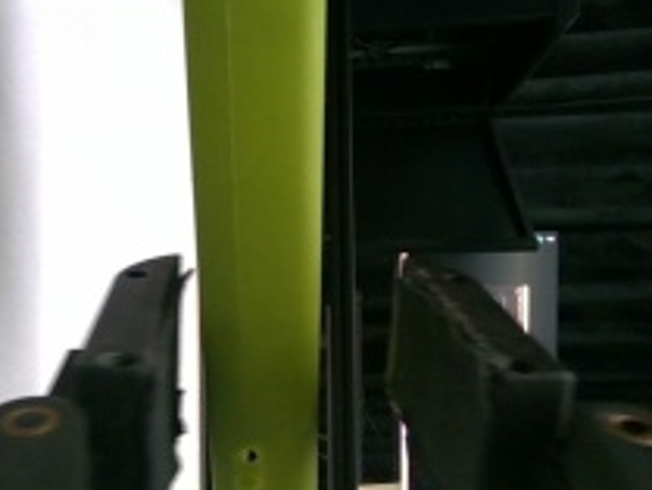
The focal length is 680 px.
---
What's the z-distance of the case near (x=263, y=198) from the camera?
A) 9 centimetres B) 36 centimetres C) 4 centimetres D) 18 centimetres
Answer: A
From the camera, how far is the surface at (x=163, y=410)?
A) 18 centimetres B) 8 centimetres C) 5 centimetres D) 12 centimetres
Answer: B
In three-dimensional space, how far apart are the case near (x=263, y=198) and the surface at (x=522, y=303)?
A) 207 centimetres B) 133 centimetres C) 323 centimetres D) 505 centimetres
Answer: B
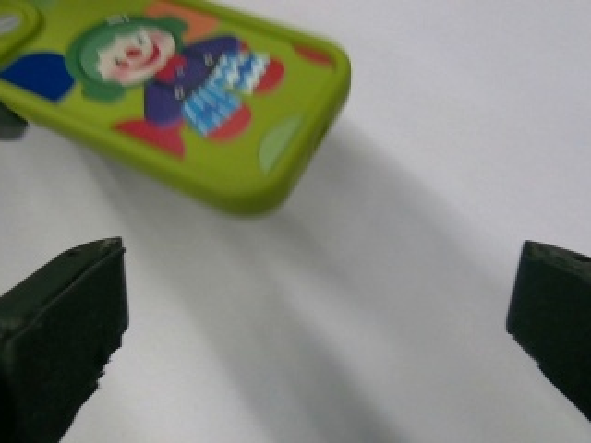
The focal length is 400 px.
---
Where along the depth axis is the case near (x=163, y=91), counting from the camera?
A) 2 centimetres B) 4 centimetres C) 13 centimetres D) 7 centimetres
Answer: C
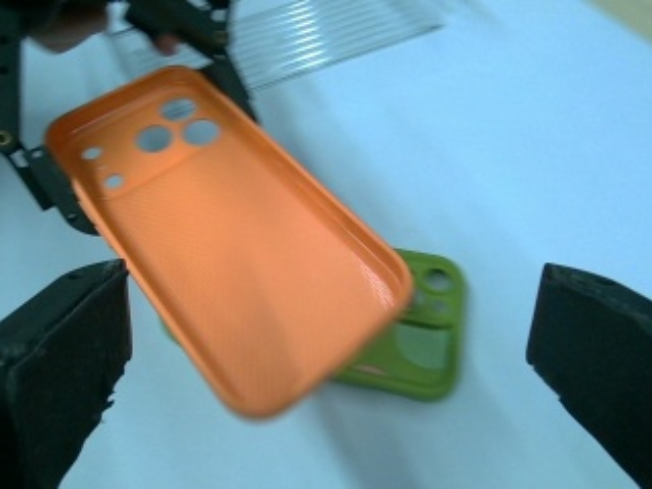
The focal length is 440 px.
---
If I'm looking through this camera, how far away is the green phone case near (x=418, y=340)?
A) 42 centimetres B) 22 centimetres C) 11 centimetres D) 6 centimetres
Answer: B
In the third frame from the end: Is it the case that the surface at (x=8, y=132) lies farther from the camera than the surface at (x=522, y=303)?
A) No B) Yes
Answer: A
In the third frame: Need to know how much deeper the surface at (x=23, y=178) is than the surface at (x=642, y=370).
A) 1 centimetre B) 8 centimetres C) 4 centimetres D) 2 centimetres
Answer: B
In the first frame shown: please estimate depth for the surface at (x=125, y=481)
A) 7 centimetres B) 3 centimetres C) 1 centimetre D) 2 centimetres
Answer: A
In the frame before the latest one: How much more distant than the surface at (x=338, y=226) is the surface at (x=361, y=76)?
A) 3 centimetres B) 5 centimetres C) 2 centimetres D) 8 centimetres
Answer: B
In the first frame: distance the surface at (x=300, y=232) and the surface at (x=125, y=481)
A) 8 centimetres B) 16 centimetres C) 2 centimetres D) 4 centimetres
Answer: D
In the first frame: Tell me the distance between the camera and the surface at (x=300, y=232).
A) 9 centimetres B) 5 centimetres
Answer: A
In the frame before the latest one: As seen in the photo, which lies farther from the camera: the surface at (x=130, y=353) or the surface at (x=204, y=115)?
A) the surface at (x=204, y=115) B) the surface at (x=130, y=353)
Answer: B
